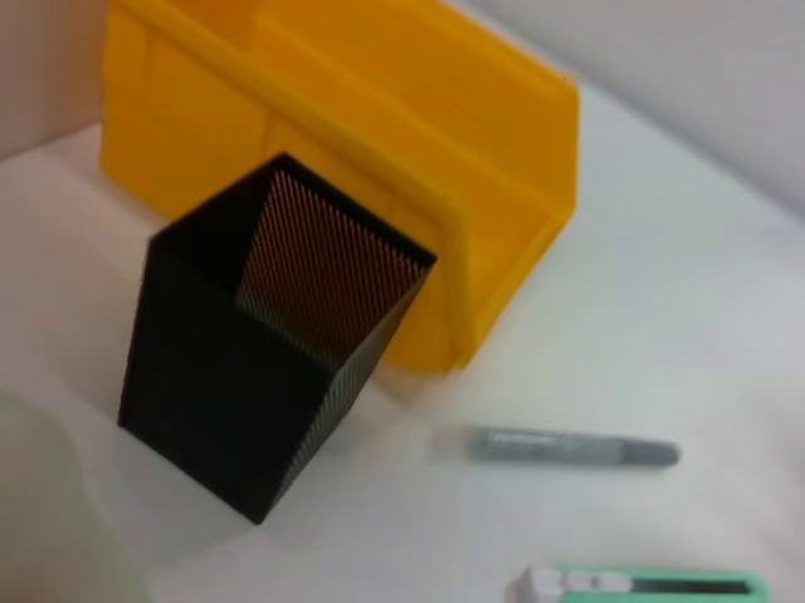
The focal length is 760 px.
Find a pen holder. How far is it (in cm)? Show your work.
Pixel: (278, 294)
Edges: (161, 453), (340, 194)
Size in the image = √((340 - 161)² + (453 - 194)²) = 315 px
True size ≈ 12.7 cm
Distance from the camera = focal length · true size / size in the image = 760 · 12.7 / 315 = 30.6 cm
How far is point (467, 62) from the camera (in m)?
0.406
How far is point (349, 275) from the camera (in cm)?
30.8
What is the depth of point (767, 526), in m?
0.406
